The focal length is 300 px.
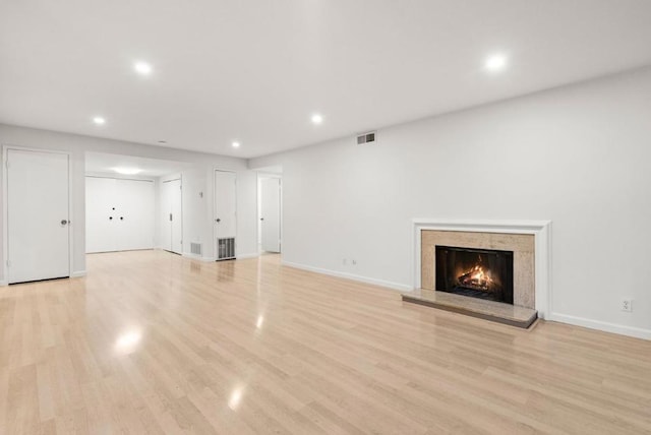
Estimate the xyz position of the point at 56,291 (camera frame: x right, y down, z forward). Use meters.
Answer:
(-4.17, 1.14, 4.71)

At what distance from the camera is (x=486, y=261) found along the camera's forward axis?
4156 mm

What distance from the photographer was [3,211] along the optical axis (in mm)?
4980

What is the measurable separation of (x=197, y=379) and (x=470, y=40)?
343 centimetres

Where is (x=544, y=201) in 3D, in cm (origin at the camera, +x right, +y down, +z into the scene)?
(253, -18, 350)

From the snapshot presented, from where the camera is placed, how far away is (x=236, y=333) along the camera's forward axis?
3.10 meters

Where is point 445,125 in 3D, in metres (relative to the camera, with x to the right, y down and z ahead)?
(1.71, -1.32, 4.35)

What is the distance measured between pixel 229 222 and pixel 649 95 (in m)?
7.67

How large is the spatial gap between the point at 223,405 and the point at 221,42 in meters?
2.74

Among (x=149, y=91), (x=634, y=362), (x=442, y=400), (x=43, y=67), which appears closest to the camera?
(x=442, y=400)

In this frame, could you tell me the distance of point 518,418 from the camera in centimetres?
183

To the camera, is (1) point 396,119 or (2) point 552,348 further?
(1) point 396,119

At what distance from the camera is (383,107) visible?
411 centimetres

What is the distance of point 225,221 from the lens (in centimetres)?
788

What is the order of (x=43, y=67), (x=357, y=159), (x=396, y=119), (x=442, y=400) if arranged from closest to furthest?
(x=442, y=400) → (x=43, y=67) → (x=396, y=119) → (x=357, y=159)

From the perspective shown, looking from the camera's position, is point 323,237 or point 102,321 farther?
point 323,237

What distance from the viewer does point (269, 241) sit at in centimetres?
942

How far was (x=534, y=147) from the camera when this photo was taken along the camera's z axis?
140 inches

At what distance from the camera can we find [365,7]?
2.12 meters

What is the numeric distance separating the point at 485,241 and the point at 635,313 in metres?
1.51

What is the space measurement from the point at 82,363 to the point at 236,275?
11.3 ft

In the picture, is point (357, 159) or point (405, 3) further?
point (357, 159)

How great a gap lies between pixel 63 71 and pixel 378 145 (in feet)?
13.5
